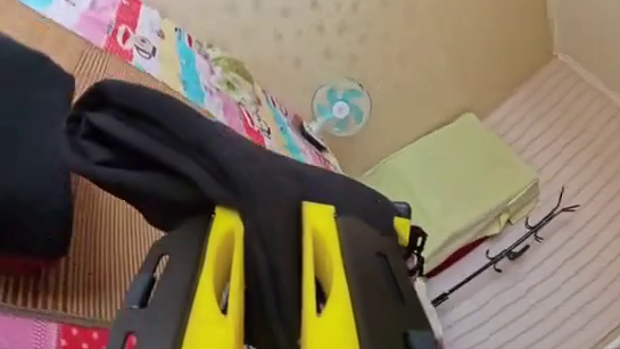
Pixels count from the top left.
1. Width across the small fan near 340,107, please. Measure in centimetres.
Roughly 39.3 cm
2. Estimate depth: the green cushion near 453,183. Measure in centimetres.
Roughly 244.2 cm
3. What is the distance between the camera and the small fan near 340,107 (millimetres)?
Roughly 2009 mm
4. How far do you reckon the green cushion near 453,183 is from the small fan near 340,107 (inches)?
Roughly 48.5 in
